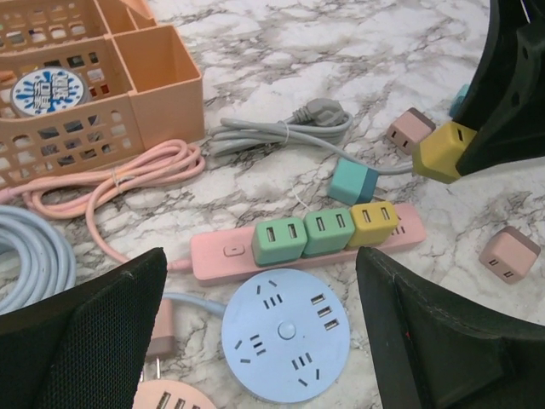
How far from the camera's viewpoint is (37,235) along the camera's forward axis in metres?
0.299

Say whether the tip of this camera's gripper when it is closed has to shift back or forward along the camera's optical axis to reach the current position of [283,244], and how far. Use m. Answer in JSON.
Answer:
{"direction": "forward", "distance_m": 0.143}

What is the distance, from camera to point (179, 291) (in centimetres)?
33.7

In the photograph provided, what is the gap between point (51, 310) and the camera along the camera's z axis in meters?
0.083

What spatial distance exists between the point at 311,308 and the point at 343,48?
1.269 feet

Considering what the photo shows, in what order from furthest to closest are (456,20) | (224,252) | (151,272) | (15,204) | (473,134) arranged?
1. (456,20)
2. (15,204)
3. (224,252)
4. (473,134)
5. (151,272)

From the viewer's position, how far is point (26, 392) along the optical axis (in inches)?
2.58

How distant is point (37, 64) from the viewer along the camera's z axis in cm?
34.9

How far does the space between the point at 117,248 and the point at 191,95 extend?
0.532 ft

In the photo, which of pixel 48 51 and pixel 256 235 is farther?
pixel 48 51

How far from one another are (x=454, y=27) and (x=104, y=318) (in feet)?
2.227

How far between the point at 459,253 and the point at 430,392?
0.352m

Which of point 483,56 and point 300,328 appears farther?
point 300,328

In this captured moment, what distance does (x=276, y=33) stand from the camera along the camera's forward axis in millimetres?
529

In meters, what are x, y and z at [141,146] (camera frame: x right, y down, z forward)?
(-0.137, -0.060, 0.389)

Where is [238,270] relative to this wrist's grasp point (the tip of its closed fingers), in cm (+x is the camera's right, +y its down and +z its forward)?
(-2.6, 3.7, 17.4)

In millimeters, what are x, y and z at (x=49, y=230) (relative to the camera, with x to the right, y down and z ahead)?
(-182, 21, 303)

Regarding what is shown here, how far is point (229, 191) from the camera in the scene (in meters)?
0.395

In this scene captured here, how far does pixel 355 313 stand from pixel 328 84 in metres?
0.300

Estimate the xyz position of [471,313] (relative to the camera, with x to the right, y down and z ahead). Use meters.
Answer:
(0.044, 0.024, 0.080)

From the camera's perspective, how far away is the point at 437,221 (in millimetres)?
407

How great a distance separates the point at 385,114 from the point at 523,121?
0.247 metres

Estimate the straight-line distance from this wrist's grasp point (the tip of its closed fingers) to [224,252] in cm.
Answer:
18.6

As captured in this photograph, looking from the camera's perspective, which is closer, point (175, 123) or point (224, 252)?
point (224, 252)

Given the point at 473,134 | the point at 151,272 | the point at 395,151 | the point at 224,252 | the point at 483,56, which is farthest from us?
the point at 395,151

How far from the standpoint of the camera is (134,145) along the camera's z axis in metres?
0.382

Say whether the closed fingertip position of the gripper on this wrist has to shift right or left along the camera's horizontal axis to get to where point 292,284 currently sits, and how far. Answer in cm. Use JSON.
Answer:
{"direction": "right", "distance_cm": 2.2}
